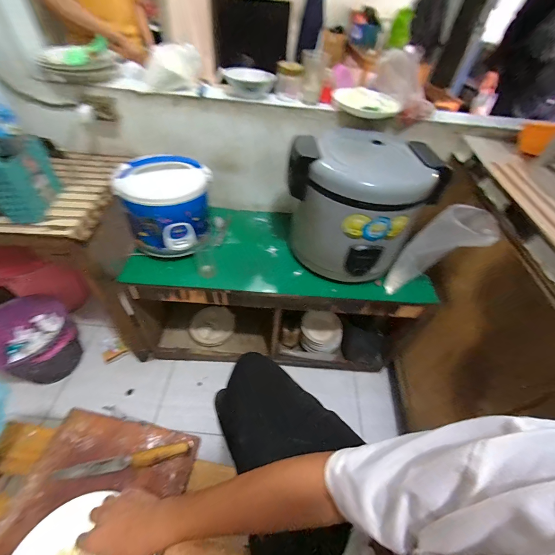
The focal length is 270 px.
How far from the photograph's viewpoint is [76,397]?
1.100m

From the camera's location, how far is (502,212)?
69.1 cm

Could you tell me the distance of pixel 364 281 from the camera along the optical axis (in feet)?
2.871

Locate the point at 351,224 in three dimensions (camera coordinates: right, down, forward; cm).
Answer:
(19.0, -13.6, 70.3)

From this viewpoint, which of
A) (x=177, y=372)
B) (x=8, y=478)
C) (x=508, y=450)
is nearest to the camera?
(x=508, y=450)

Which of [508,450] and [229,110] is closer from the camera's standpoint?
[508,450]

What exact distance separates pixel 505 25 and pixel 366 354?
7.424 ft

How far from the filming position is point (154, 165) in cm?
75.6

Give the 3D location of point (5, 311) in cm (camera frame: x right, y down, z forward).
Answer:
(-102.6, 12.9, 103.5)

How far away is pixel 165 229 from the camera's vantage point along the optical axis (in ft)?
2.613

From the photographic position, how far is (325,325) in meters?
1.092

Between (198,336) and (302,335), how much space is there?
0.440 metres

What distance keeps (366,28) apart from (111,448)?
2991 millimetres

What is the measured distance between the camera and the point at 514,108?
165.2 centimetres

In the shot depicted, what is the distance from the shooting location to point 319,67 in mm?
787

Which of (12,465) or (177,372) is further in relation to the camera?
(177,372)

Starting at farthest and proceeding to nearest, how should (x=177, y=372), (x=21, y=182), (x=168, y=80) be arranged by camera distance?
1. (x=177, y=372)
2. (x=168, y=80)
3. (x=21, y=182)

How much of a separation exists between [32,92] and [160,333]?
89.1cm

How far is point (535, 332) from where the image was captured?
0.545 m

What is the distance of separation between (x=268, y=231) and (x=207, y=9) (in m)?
2.040

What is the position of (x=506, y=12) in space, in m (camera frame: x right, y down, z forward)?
(1.417, -1.643, 1.700)

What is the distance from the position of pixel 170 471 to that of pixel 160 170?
0.719m

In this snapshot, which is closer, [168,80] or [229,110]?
[168,80]
